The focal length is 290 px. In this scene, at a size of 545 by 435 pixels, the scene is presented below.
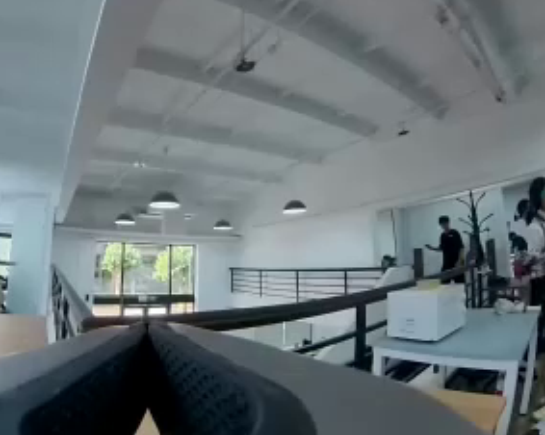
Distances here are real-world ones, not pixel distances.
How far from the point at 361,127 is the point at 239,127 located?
1.950m

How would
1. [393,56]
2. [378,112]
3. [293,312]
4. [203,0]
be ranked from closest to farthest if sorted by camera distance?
1. [293,312]
2. [203,0]
3. [393,56]
4. [378,112]

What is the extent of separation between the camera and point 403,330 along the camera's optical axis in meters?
1.602

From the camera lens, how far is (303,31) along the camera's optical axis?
100.51 inches

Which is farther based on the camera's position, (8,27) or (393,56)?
(393,56)

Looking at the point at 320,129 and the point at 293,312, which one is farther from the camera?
the point at 320,129

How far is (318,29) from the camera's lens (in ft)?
8.706

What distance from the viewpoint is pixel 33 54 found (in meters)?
1.916

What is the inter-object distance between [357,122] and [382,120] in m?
0.425

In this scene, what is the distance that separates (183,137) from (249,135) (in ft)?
3.621

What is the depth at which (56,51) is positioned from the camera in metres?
1.994

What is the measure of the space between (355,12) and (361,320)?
2561 mm

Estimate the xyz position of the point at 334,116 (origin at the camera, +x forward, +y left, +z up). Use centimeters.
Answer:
(435.8, -95.9, 145.0)

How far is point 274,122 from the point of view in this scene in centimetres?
428.4

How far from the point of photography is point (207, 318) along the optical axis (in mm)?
1066

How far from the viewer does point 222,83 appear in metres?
3.171

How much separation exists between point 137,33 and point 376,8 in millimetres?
2472

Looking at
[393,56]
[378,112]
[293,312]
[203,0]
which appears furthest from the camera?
[378,112]

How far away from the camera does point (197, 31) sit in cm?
242.0

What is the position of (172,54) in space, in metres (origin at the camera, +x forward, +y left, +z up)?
(2.641, 0.941, 1.714)

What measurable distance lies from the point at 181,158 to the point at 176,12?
2.832 m

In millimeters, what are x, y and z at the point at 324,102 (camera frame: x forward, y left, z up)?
(4090, -788, 1564)
